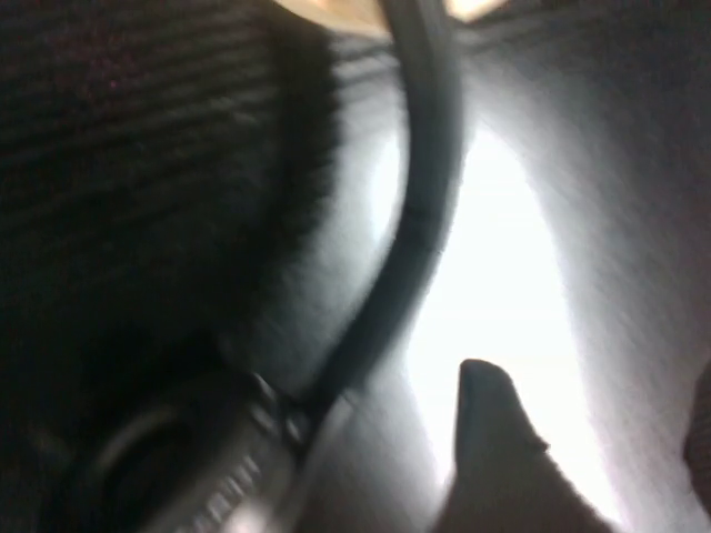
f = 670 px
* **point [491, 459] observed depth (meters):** 0.081
